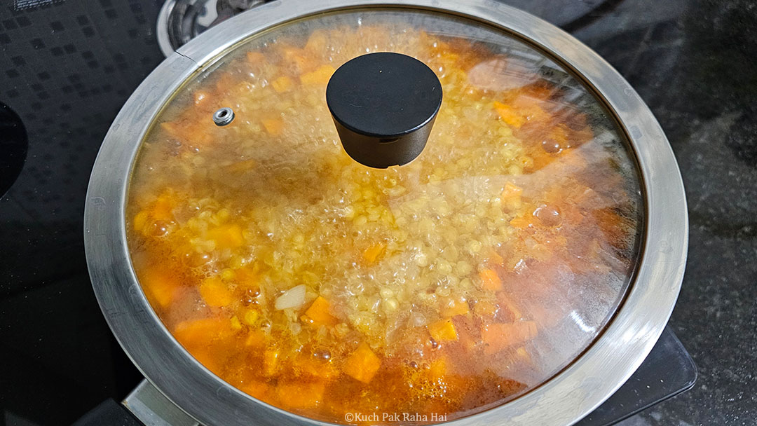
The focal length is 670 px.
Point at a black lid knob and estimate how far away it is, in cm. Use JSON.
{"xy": [384, 106], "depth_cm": 28.2}
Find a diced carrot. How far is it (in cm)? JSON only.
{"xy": [202, 331], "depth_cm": 29.3}
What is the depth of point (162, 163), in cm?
33.0
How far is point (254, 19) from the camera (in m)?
0.372
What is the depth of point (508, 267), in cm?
30.2
